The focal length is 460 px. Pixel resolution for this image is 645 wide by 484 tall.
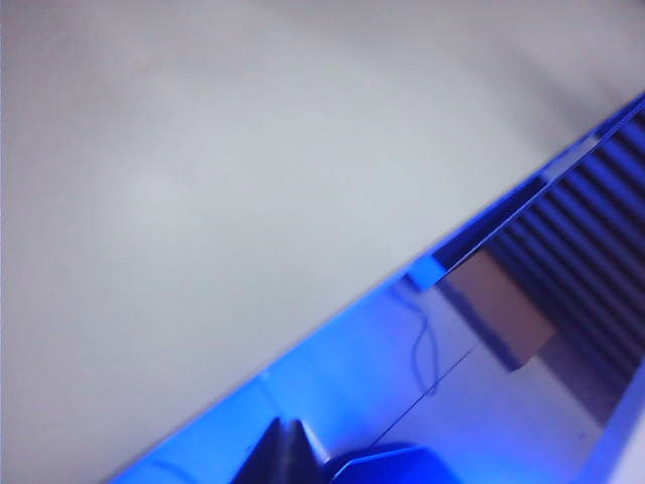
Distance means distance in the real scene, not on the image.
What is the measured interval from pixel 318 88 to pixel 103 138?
0.374 feet

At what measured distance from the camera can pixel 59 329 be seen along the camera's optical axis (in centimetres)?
14.7

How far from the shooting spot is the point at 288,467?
0.081 meters

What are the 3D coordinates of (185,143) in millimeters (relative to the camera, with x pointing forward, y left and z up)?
(202, 64, 44)

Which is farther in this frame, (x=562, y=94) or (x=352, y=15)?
(x=562, y=94)

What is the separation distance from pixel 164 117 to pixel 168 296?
0.088 m

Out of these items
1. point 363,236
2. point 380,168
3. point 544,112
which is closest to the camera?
point 363,236

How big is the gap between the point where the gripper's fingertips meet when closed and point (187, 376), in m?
0.068

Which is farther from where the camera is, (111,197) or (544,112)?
(544,112)

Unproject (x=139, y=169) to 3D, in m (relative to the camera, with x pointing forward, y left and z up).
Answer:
(0.187, 0.078, 0.030)

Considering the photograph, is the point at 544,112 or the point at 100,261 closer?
the point at 100,261

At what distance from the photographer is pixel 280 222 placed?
0.195 m

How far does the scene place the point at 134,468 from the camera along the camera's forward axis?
0.132 meters

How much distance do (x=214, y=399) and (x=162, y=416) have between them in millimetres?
16

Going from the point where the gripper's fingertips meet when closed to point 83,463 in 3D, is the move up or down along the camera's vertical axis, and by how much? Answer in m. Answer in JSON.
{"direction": "down", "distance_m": 0.025}

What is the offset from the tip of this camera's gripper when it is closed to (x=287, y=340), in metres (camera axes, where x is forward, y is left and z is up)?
(0.074, 0.007, 0.002)

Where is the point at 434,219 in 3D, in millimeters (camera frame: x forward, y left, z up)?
(226, -51, 12)

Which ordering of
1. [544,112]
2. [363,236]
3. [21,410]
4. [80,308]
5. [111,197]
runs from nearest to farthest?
[21,410] → [80,308] → [111,197] → [363,236] → [544,112]

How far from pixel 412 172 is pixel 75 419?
7.08 inches

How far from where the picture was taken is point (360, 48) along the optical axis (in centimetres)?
28.2

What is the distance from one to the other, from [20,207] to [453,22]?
305mm

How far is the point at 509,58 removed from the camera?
33.6 centimetres

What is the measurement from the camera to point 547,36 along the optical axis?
378 mm

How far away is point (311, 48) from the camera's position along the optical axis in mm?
267

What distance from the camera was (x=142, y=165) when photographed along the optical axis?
0.189m

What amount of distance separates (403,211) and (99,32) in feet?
0.556

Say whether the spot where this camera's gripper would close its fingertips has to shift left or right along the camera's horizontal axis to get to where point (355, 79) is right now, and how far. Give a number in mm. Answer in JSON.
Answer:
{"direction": "right", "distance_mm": 23}
